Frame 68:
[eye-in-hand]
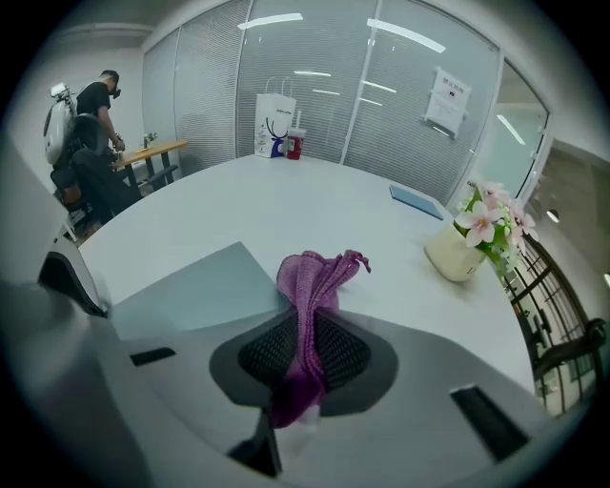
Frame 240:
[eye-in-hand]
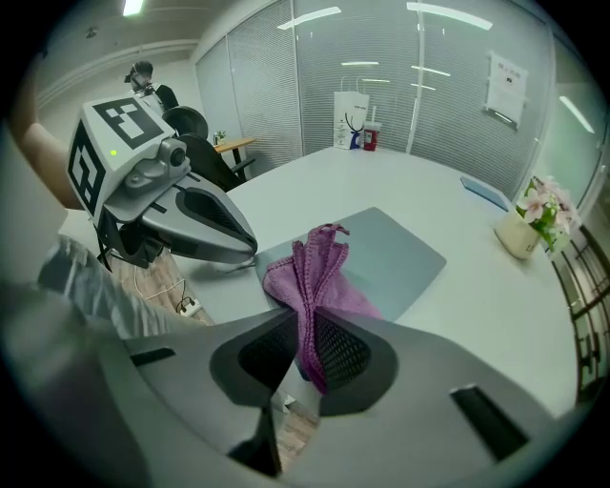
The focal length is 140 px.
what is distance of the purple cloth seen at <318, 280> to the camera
11.2 cm
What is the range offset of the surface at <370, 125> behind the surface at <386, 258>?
39.0 cm
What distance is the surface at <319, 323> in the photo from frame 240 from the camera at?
9.7 cm
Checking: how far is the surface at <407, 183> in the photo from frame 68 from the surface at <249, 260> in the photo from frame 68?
145.0 cm
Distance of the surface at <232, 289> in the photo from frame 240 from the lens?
15.8 cm
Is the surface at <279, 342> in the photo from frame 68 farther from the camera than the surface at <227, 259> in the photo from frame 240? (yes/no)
no
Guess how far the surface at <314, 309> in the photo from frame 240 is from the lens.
10.4 cm
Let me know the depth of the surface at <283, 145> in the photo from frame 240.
162.3 cm
